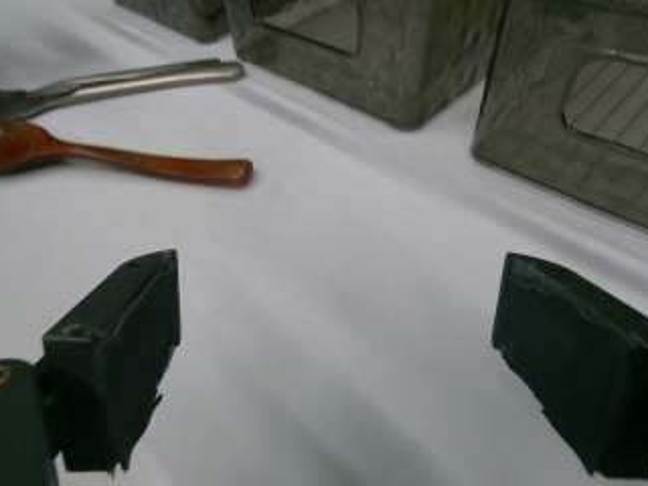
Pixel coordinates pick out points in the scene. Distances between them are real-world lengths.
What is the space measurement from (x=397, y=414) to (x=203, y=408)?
0.061 m

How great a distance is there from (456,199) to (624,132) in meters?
0.092

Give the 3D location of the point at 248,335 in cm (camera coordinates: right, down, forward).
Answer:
(-2.7, 3.3, 15.6)

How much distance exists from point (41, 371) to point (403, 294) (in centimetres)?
12.5

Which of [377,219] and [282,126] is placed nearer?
[377,219]

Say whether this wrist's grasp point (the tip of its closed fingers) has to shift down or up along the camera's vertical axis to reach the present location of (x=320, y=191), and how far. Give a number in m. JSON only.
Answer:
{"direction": "up", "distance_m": 0.030}

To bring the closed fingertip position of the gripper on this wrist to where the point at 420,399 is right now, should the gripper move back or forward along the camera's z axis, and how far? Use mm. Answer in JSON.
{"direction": "forward", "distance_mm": 25}

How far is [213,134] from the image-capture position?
0.241 meters

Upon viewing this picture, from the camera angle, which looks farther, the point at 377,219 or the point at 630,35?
the point at 377,219

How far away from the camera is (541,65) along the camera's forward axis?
170mm

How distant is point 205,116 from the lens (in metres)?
0.253

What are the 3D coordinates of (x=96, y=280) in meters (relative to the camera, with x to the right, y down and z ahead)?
(-0.095, 0.016, 0.177)

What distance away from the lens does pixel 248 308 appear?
0.164 m

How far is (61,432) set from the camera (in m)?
0.061

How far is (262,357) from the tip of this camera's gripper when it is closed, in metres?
0.054

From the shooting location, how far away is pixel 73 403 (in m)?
0.061

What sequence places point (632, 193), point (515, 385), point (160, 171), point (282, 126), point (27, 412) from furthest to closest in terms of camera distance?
point (282, 126) > point (160, 171) > point (632, 193) > point (515, 385) > point (27, 412)

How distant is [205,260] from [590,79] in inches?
8.84

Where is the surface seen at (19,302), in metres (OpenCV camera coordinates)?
(-0.125, 0.024, 0.171)

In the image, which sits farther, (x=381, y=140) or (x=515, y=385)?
(x=381, y=140)

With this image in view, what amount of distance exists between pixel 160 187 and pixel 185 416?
11.9 centimetres

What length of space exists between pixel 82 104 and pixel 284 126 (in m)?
0.141

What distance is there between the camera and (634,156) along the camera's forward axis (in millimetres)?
167

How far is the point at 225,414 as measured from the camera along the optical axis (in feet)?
0.452

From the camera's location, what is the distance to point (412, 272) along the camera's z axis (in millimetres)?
170

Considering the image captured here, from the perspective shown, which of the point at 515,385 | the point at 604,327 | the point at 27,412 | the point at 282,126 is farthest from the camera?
the point at 282,126

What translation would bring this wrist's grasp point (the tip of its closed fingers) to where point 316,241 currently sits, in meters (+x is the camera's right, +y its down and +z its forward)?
(-0.004, -0.007, 0.071)
